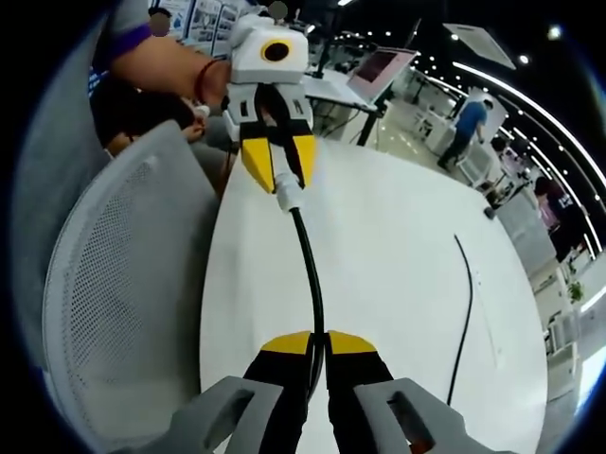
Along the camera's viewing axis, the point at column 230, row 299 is 242 millimeters out.
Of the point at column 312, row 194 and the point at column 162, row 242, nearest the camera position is the point at column 162, row 242.
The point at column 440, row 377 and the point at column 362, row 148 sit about 664 millimeters from each other.
